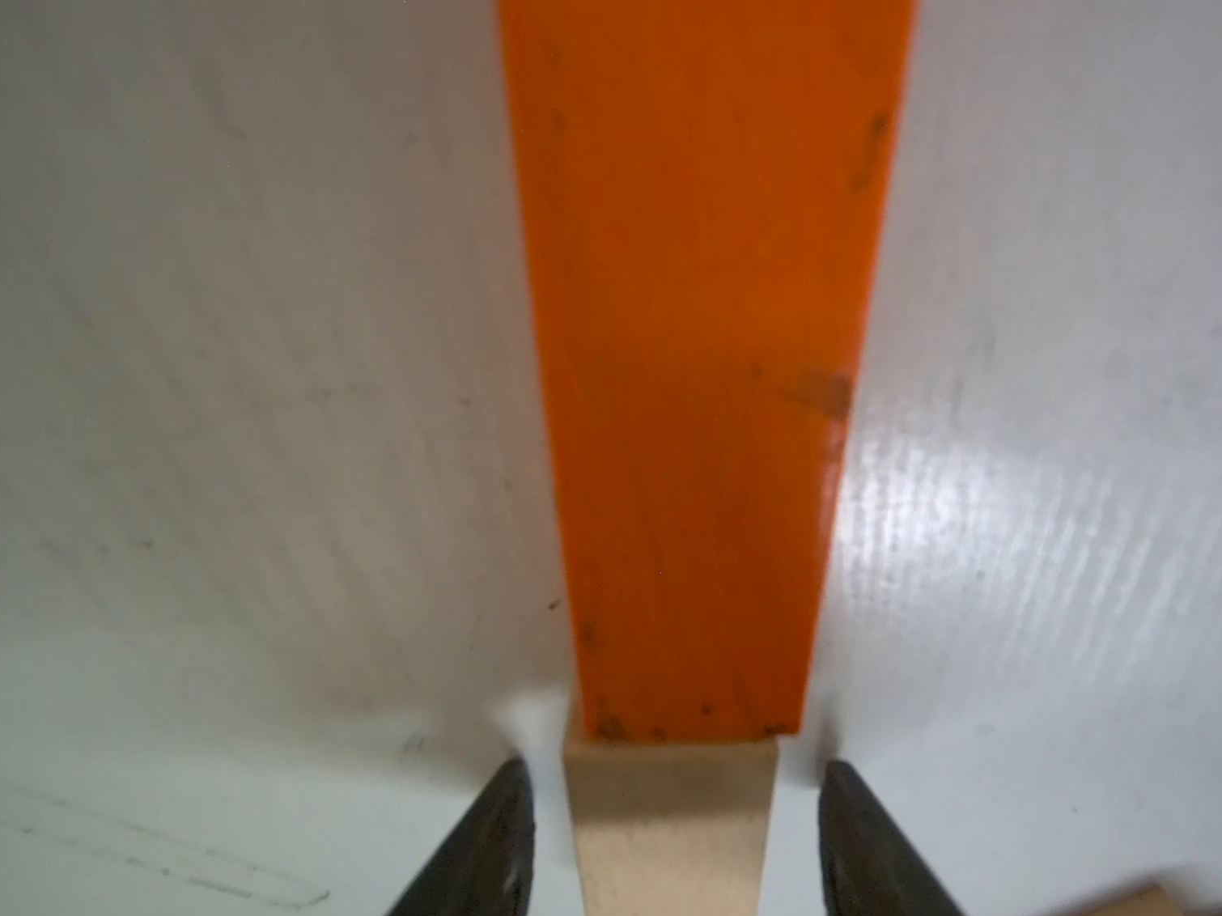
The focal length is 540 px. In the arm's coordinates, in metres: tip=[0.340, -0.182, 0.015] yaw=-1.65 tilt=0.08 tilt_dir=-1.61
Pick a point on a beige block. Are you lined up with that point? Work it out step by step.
Beige block: at (672, 807)
Going straight down, the gripper lands at: (676, 789)
Error right in the image ≈ -0.001 m
Error up in the image ≈ 0.016 m, after correcting for the viewing angle (in raw pixels, the point is below the landing spot)
Image right, in the arm's axes = (cos(yaw), sin(yaw)) = (cos(-1.65), sin(-1.65)) = (-0.079, -0.997)
Image up, in the arm's axes = (-sin(yaw), cos(yaw)) = (0.997, -0.079)
Move = error right × image right + error up × image up = -0.001 × (-0.079, -0.997) + 0.016 × (0.997, -0.079) = (0.016, 0.000) m
Goal = tip + move = (0.340, -0.182) + (0.016, 0.000) = (0.356, -0.182) m
Length of the move = √(0.016² + 0.000²) = 0.016 m
Lined up (within 0.02 m)? 0.016 < 0.02, so yes
